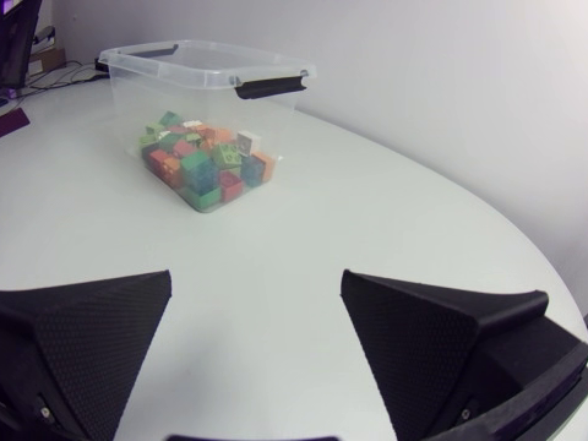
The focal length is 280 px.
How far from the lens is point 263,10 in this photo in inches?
23.39

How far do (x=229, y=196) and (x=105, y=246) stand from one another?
0.547 ft

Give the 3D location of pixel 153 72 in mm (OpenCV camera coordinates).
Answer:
(-141, -152, 231)

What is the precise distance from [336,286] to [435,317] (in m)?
0.237

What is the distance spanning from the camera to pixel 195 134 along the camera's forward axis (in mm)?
266

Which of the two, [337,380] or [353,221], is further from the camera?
[353,221]

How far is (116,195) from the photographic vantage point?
321 mm

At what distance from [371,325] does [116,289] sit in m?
0.077

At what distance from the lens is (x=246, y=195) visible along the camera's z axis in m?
0.377

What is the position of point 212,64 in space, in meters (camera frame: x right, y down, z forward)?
(-0.131, -0.263, 0.401)

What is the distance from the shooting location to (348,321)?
0.839 feet

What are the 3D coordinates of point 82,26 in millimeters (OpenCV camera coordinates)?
(-1296, -1234, 1046)

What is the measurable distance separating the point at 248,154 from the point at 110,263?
206mm

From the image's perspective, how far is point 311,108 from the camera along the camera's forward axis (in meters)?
0.691

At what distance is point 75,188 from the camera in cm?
31.1

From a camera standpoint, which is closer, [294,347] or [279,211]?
[294,347]

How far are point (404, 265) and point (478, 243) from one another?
0.191 meters

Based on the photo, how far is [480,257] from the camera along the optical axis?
373 mm

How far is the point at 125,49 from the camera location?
0.321 meters

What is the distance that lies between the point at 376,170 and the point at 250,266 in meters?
0.338

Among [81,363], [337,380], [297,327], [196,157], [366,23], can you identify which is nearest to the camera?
[81,363]

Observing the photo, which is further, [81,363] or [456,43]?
[456,43]

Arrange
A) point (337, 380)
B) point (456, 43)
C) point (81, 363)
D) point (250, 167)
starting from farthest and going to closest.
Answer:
1. point (456, 43)
2. point (250, 167)
3. point (337, 380)
4. point (81, 363)
